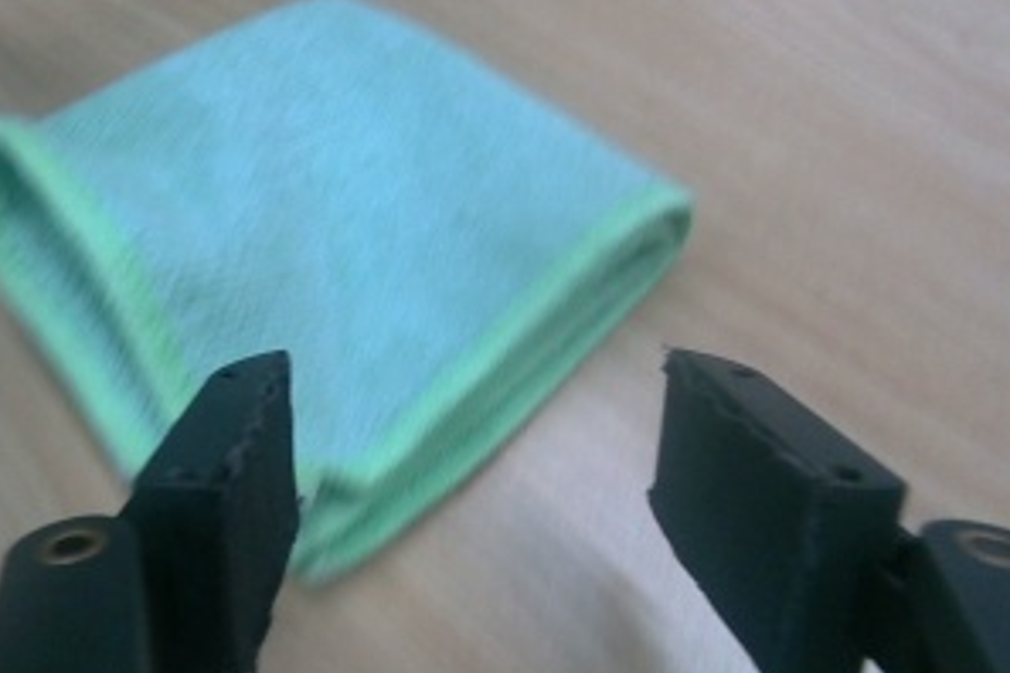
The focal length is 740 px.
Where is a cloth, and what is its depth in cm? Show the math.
Location: (345, 232)
Edges: (89, 425), (462, 52)
Size in the image = √((462 - 89)² + (425 - 52)²) = 528 px
Physical size ≈ 12.5 cm
Depth = focal length · physical size / size in the image = 740 · 12.5 / 528 = 17.5 cm
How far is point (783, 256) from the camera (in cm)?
16.7
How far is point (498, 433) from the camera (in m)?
0.154
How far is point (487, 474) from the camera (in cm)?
15.3
